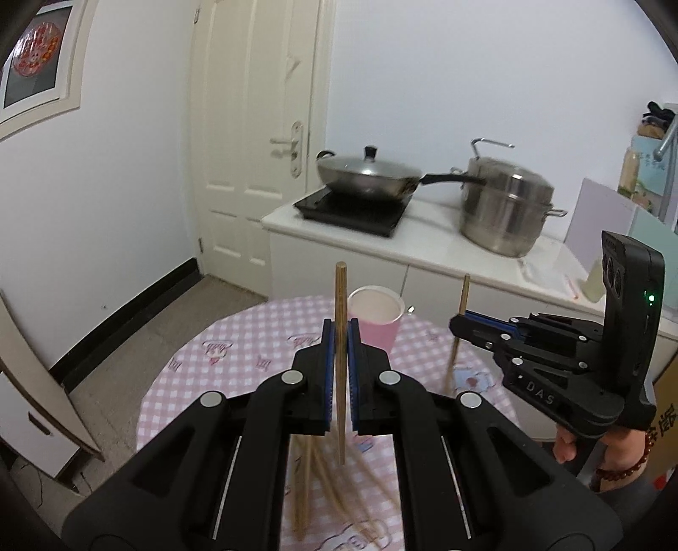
### Quick one: depth of the spot at (235, 143)? Tell me briefly.
About 117.4 cm.

### Calculate the distance from the spot at (235, 143) to the spot at (297, 285). Tell me briefly.
Around 90.3 cm, point to point.

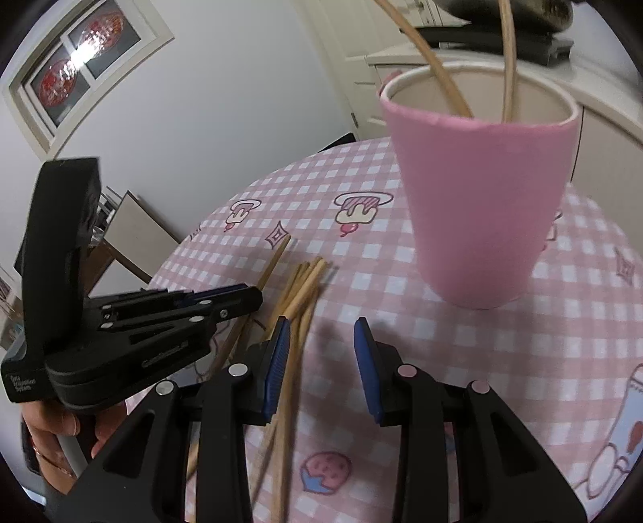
### Quick one: depth of the spot at (437, 239)? Tell me briefly.
About 9.8 cm.

### Calculate the distance from the spot at (332, 179) to the spot at (219, 326). Tell me briefly.
Around 17.8 cm, point to point.

